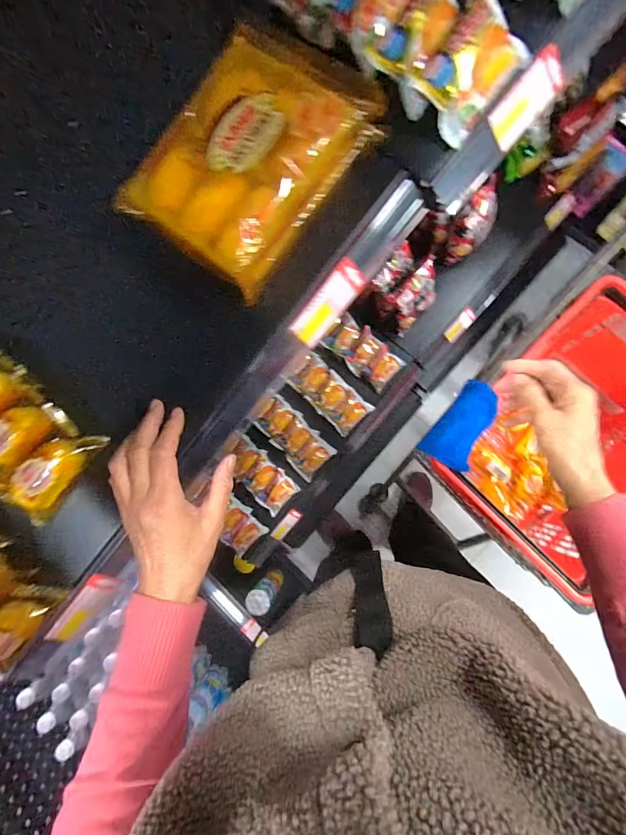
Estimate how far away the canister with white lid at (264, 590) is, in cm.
111.6
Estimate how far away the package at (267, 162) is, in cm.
34.0
